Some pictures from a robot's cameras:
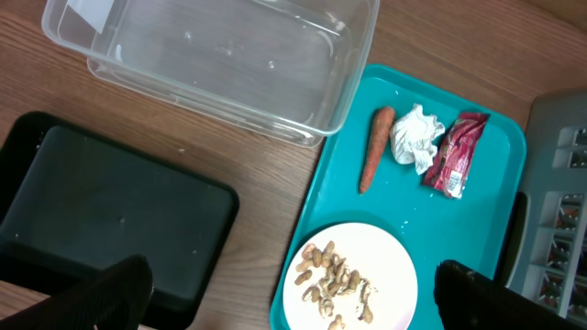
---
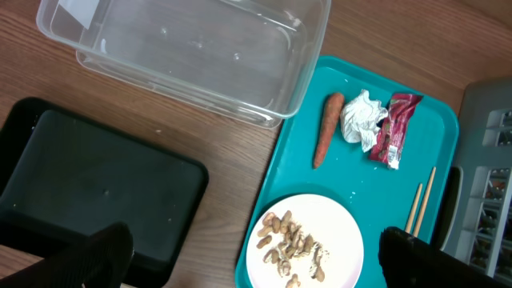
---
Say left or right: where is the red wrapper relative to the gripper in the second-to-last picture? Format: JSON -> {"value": "right"}
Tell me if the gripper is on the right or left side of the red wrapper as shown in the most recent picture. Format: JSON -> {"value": "left"}
